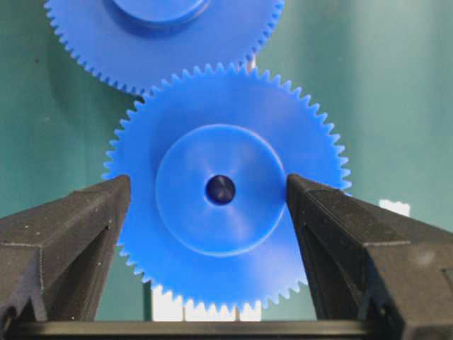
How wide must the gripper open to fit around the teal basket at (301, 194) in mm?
no teal basket in this image
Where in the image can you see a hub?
(221, 187)
